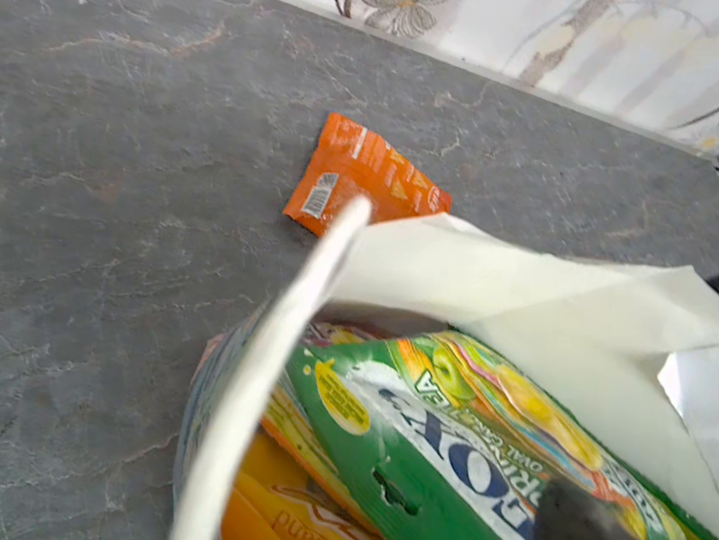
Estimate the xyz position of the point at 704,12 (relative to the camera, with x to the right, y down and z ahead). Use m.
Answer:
(0.404, -0.294, 0.741)

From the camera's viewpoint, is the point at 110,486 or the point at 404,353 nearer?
the point at 404,353

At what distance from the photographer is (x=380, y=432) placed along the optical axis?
0.220 m

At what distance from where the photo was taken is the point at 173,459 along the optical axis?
0.367m

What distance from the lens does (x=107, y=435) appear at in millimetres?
351

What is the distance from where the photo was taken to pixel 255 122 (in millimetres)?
505

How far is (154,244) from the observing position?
1.345 ft

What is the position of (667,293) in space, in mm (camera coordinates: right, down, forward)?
(109, 5, 241)

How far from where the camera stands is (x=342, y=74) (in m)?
0.590

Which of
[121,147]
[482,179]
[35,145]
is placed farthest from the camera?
[482,179]

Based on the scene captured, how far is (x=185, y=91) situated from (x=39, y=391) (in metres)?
0.263

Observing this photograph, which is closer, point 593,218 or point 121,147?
point 121,147

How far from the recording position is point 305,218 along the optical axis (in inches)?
18.65

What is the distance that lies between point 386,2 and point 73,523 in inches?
22.78

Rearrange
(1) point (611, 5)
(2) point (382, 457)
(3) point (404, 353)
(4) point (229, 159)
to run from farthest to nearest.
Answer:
(1) point (611, 5) → (4) point (229, 159) → (3) point (404, 353) → (2) point (382, 457)

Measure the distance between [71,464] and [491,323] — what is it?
25.0 centimetres

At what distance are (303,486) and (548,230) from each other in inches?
19.21

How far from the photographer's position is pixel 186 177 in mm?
446

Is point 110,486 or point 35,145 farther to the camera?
point 35,145

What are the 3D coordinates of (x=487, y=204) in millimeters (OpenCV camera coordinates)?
(127, -67, 627)

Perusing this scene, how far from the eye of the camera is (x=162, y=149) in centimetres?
44.3

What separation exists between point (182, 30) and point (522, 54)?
45.4cm

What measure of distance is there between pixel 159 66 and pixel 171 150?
0.083 meters
